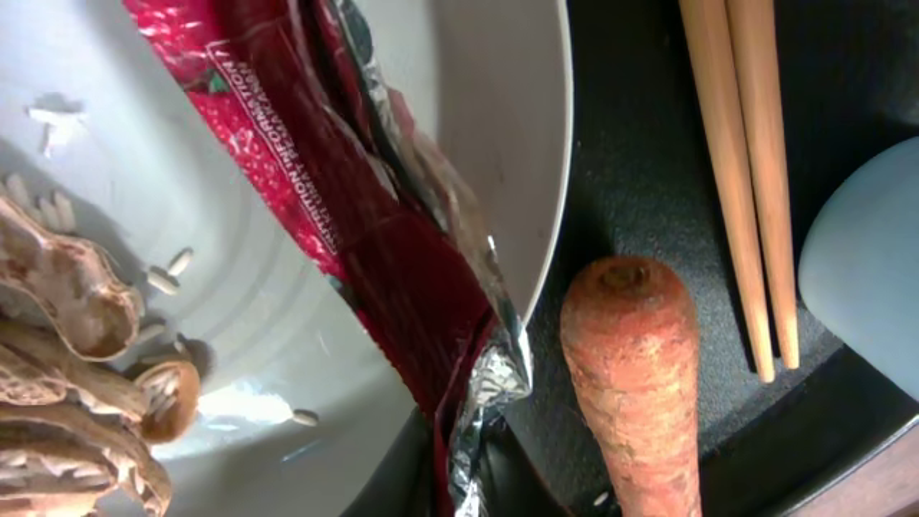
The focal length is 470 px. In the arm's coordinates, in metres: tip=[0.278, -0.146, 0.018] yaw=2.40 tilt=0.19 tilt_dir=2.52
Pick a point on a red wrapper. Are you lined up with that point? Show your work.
Red wrapper: pixel (310, 181)
Spot straight below the gripper: (440, 358)
Offset right in the picture ~ -0.023 m
Offset up in the picture ~ 0.050 m
Picture right, in the arm's axes = (cos(yaw), sin(yaw)) = (cos(2.40), sin(2.40)) = (-0.737, 0.675)
Picture up, in the arm's axes = (-sin(yaw), cos(yaw)) = (-0.675, -0.737)
Move = offset right * picture right + offset up * picture up = -0.023 * (-0.737, 0.675) + 0.050 * (-0.675, -0.737) = (-0.017, -0.052) m
Goal = tip + move = (0.278, -0.146) + (-0.017, -0.052) = (0.261, -0.198) m
Length of the move = sqrt((-0.017)**2 + (-0.052)**2) = 0.055 m
Lined up (within 0.02 m)? 0.055 >= 0.02, so no
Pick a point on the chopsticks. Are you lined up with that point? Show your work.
Chopsticks: pixel (740, 158)
Spot straight below the gripper: (440, 358)
Offset right in the picture ~ 0.069 m
Offset up in the picture ~ 0.047 m
Picture right, in the arm's axes = (cos(yaw), sin(yaw)) = (cos(2.40), sin(2.40)) = (-0.737, 0.675)
Picture up, in the arm's axes = (-sin(yaw), cos(yaw)) = (-0.675, -0.737)
Move = offset right * picture right + offset up * picture up = 0.069 * (-0.737, 0.675) + 0.047 * (-0.675, -0.737) = (-0.083, 0.012) m
Goal = tip + move = (0.278, -0.146) + (-0.083, 0.012) = (0.195, -0.134) m
Length of the move = sqrt((-0.083)**2 + 0.012**2) = 0.084 m
Lined up (within 0.02 m)? 0.084 >= 0.02, so no
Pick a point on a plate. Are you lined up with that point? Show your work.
Plate: pixel (481, 99)
Spot straight below the gripper: (440, 358)
Offset right in the picture ~ 0.008 m
Offset up in the picture ~ 0.061 m
Picture right, in the arm's axes = (cos(yaw), sin(yaw)) = (cos(2.40), sin(2.40)) = (-0.737, 0.675)
Picture up, in the arm's axes = (-sin(yaw), cos(yaw)) = (-0.675, -0.737)
Move = offset right * picture right + offset up * picture up = 0.008 * (-0.737, 0.675) + 0.061 * (-0.675, -0.737) = (-0.047, -0.040) m
Goal = tip + move = (0.278, -0.146) + (-0.047, -0.040) = (0.231, -0.186) m
Length of the move = sqrt((-0.047)**2 + (-0.040)**2) = 0.062 m
Lined up (within 0.02 m)? 0.062 >= 0.02, so no
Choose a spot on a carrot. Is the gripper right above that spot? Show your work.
Carrot: pixel (631, 375)
Spot straight below the gripper: (440, 358)
Offset right in the picture ~ 0.036 m
Offset up in the picture ~ 0.010 m, after correcting for the viewing angle (in raw pixels, the point is below the landing spot)
Picture right, in the arm's axes = (cos(yaw), sin(yaw)) = (cos(2.40), sin(2.40)) = (-0.737, 0.675)
Picture up, in the arm's axes = (-sin(yaw), cos(yaw)) = (-0.675, -0.737)
Move = offset right * picture right + offset up * picture up = 0.036 * (-0.737, 0.675) + 0.010 * (-0.675, -0.737) = (-0.033, 0.017) m
Goal = tip + move = (0.278, -0.146) + (-0.033, 0.017) = (0.245, -0.129) m
Length of the move = sqrt((-0.033)**2 + 0.017**2) = 0.037 m
Lined up (within 0.02 m)? 0.037 >= 0.02, so no
